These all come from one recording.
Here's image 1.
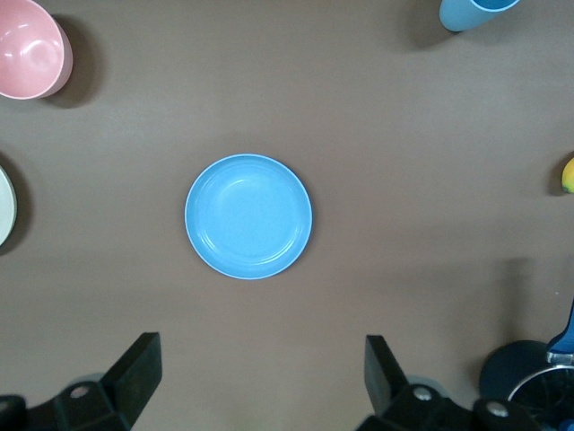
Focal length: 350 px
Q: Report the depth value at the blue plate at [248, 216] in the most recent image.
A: 562 millimetres
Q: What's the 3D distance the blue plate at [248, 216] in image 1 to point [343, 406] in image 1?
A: 384 millimetres
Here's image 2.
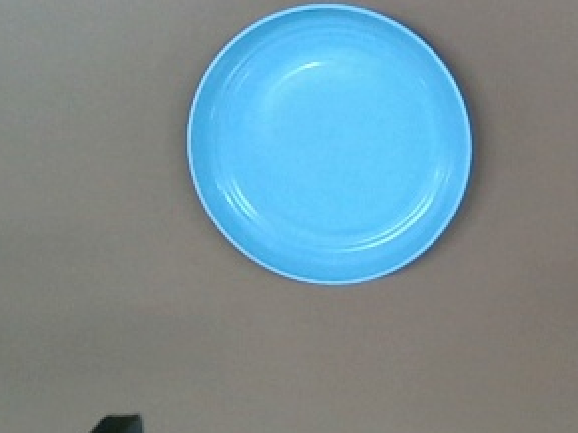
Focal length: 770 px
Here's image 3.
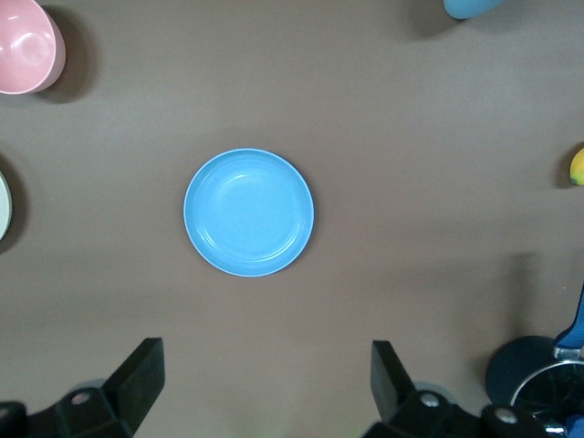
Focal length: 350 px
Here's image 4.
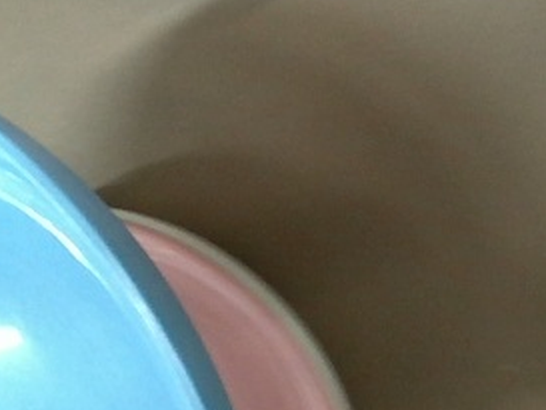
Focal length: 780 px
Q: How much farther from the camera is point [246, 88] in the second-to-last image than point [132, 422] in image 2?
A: 375 millimetres
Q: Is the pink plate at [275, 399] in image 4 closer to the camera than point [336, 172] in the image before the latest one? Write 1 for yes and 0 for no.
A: 1
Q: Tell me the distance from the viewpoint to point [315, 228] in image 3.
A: 568 millimetres
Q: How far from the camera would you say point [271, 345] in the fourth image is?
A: 279 millimetres
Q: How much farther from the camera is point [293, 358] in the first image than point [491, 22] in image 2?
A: 87 millimetres
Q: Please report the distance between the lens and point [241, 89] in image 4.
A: 274 millimetres
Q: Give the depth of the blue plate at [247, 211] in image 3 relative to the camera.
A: 559 millimetres
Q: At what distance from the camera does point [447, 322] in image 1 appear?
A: 592 millimetres
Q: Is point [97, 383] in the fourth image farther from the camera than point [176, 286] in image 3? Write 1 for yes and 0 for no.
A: 0
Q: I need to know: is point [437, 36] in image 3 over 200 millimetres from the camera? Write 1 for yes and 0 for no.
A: 1
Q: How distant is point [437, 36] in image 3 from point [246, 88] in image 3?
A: 290 millimetres
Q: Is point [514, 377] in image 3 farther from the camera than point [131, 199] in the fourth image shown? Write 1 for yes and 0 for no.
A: 1
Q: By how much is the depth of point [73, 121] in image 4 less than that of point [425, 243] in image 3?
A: 262 millimetres
